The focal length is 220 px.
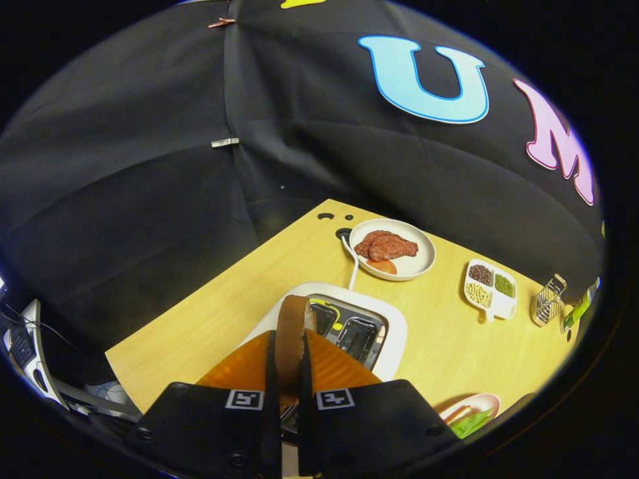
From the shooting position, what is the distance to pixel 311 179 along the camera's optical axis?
28.44 inches

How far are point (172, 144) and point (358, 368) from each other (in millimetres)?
718

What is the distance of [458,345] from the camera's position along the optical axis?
280 mm

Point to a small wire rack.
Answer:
(548, 299)

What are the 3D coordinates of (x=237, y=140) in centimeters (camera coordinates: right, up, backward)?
(-27.3, 40.5, -65.7)

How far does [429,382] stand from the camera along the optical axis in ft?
0.745

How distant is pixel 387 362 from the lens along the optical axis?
0.446 ft

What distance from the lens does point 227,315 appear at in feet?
1.055

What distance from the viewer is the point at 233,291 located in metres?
0.371

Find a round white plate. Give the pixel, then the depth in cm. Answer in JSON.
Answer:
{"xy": [421, 266], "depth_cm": 44.4}

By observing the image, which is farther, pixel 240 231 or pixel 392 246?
pixel 240 231

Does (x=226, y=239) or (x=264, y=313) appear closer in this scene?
(x=264, y=313)

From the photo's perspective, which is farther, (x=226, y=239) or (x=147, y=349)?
(x=226, y=239)

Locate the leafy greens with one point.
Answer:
[471,423]

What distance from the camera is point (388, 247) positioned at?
1.540ft

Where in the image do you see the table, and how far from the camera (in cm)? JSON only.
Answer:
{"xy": [231, 313], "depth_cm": 32.6}

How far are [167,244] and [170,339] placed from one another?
0.444 m

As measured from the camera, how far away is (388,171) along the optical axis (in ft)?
1.860

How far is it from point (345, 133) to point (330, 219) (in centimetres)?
29.3

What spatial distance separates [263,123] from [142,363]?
2.634 feet

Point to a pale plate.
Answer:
(488, 400)

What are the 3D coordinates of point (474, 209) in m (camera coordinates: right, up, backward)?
(0.426, 0.096, -0.478)

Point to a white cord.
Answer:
[353,279]
